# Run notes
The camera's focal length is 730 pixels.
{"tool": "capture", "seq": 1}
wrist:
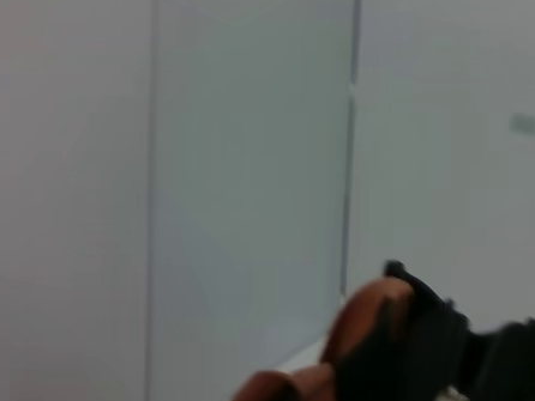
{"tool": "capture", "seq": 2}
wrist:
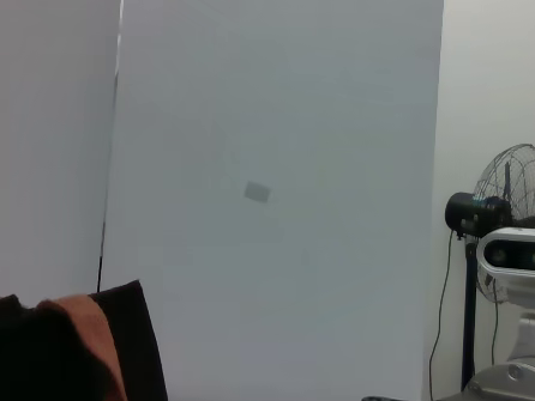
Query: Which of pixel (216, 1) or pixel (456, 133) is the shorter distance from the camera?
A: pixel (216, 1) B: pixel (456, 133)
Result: A
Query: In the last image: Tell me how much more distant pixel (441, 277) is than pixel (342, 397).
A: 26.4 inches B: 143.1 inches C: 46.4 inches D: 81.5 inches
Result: C
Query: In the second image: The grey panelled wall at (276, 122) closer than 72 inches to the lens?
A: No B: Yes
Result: B
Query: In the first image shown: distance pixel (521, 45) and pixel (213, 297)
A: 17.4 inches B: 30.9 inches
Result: A
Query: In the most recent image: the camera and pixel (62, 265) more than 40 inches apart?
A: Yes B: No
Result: B
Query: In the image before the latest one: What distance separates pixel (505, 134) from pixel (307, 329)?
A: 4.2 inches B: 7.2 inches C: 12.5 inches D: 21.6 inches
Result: C
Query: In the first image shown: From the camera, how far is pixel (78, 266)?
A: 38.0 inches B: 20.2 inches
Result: B
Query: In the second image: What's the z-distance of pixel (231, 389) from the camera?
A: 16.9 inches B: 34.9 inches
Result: B
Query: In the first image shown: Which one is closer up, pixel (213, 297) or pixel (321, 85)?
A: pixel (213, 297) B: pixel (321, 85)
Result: A
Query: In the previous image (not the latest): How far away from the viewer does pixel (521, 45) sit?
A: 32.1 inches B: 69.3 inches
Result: A
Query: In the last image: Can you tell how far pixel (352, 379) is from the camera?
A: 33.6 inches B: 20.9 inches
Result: A
